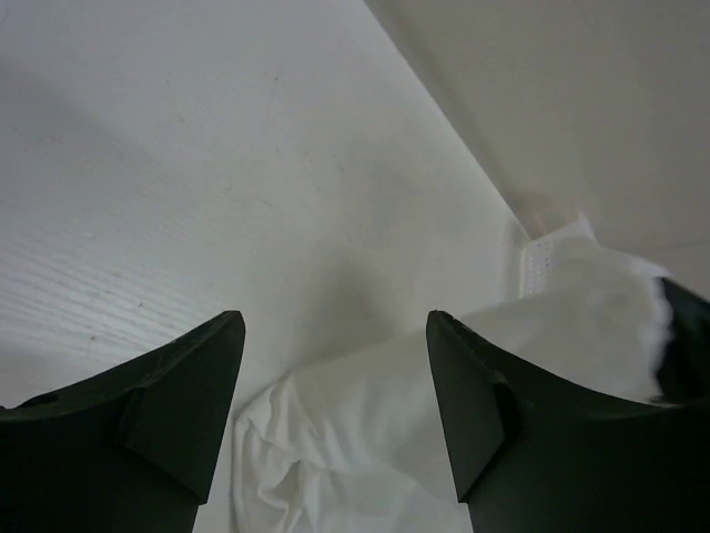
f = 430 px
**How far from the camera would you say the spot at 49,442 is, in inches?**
2.1 inches.

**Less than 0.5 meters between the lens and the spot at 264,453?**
Yes.

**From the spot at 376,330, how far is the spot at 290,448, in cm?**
14.0 centimeters.

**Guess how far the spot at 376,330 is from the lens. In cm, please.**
39.2 centimeters.

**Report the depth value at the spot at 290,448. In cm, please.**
28.6 centimeters.

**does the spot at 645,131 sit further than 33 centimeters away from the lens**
Yes.

